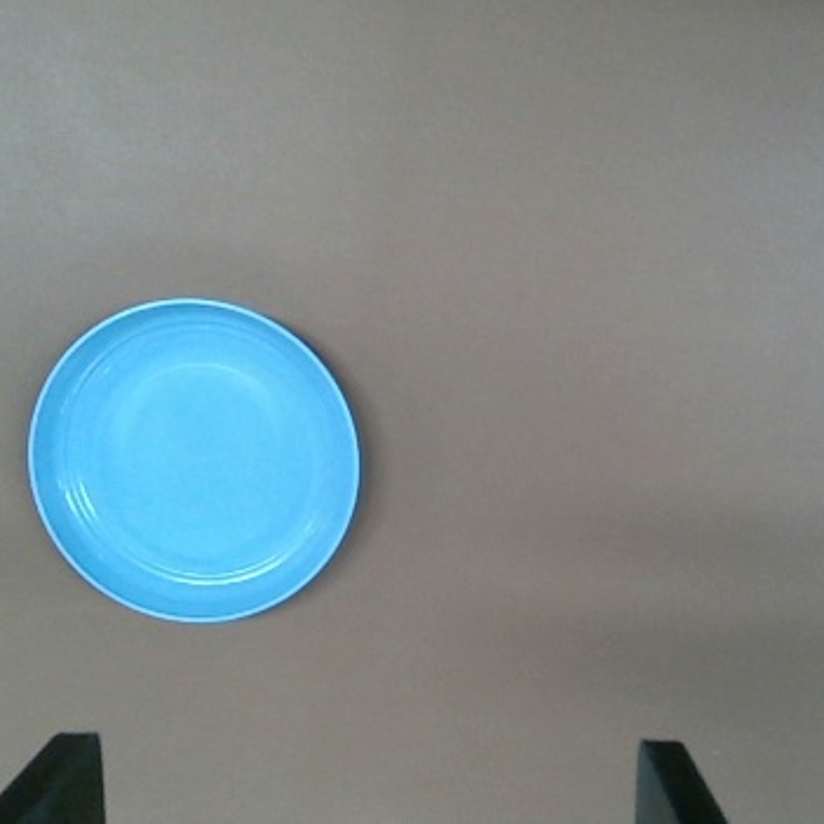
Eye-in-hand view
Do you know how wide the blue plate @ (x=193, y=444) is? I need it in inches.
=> It measures about 7.8 in.
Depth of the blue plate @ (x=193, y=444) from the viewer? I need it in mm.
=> Close to 560 mm.
